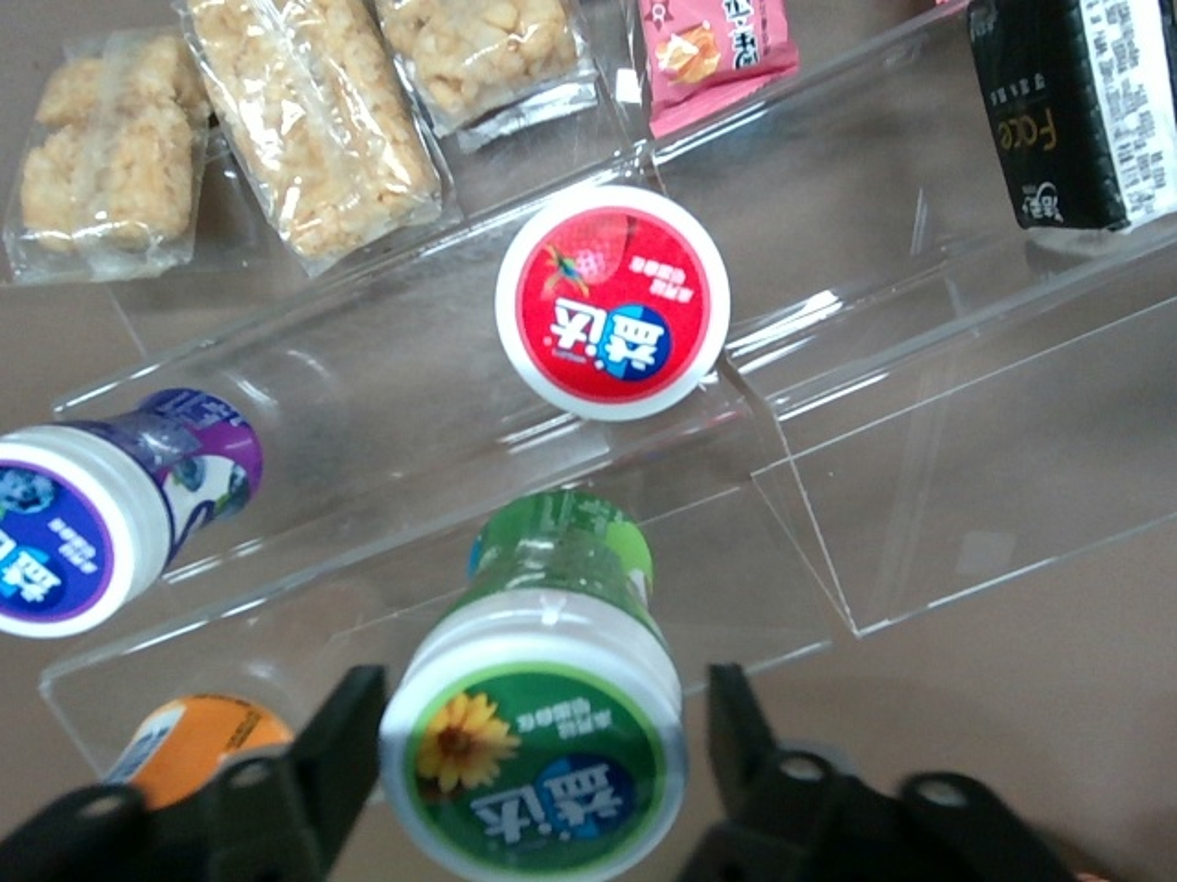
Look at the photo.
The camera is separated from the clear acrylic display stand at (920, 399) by 340 millimetres.
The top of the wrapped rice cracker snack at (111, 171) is 63 millimetres above the table.
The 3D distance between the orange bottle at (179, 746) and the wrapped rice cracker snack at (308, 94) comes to 228 millimetres.
